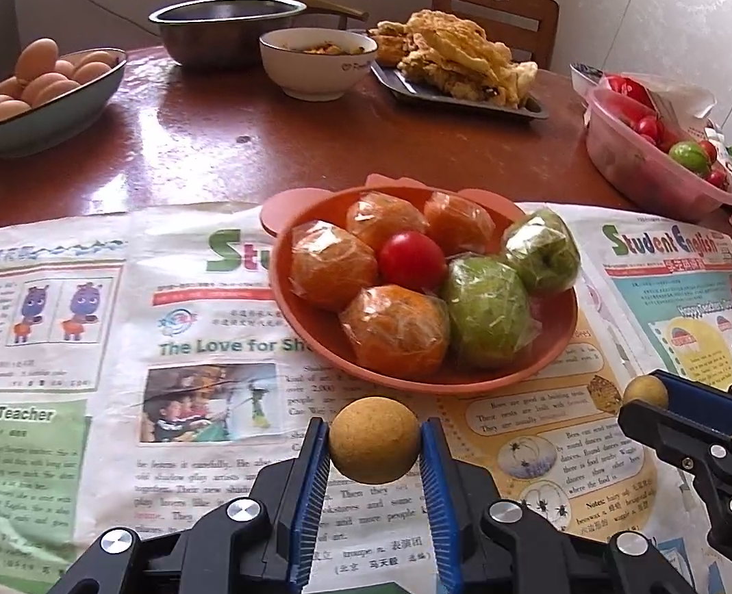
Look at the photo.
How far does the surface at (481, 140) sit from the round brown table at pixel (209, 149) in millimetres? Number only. 247
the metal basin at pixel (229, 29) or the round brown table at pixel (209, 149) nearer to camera round brown table
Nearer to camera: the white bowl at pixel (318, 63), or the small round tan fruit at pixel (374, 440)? small round tan fruit
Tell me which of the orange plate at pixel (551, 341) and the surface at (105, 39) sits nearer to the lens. orange plate at pixel (551, 341)
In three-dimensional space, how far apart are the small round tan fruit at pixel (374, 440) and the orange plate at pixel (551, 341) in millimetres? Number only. 122
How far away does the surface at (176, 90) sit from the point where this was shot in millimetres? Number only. 377
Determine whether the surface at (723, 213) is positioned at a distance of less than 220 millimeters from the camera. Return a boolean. False
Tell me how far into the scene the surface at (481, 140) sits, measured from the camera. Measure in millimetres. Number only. 380
